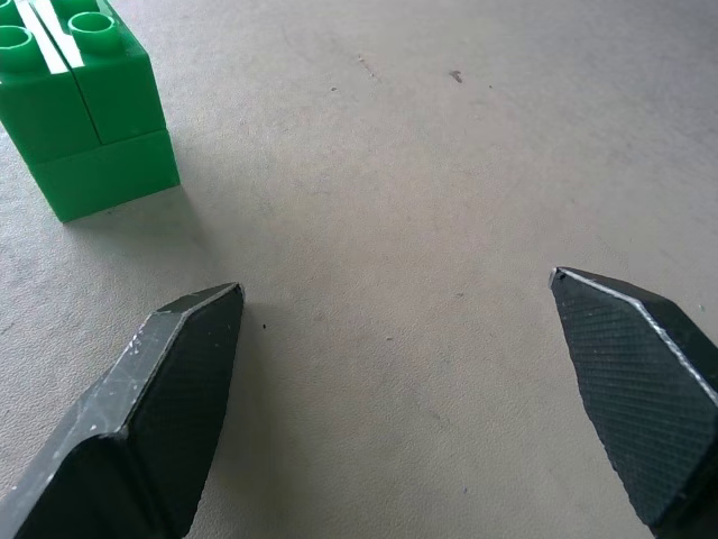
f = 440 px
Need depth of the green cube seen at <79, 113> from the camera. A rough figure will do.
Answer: About 0.10m
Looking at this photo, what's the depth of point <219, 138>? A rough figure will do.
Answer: About 0.14m
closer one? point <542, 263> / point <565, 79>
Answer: Point <542, 263>
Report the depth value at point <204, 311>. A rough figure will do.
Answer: About 0.08m
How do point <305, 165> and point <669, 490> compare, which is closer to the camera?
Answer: Point <669, 490>
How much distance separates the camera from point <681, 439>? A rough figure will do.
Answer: About 0.06m
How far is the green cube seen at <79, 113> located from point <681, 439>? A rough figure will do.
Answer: About 0.13m
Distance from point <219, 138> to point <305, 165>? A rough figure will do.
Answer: About 0.03m
